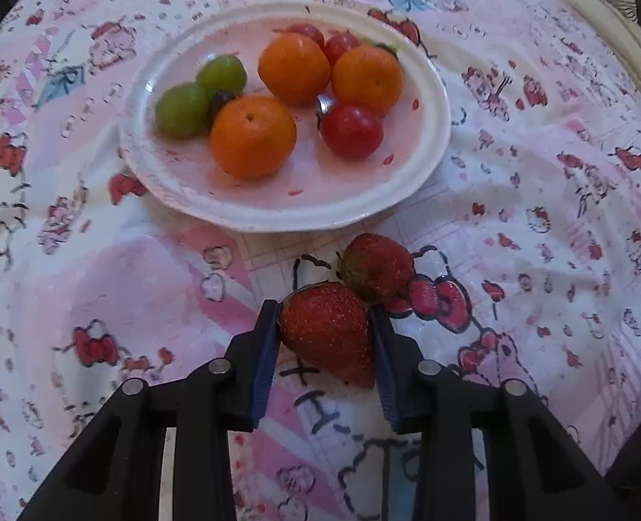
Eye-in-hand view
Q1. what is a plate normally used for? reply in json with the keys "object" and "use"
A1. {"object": "plate", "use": "holding or serving food"}

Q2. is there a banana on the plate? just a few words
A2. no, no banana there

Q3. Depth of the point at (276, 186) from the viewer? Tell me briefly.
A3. About 0.146 meters from the camera.

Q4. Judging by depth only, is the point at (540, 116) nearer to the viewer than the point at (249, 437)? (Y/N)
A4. N

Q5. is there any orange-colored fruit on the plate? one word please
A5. yes

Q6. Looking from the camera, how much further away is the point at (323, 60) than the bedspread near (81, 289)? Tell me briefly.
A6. by 0.031 meters

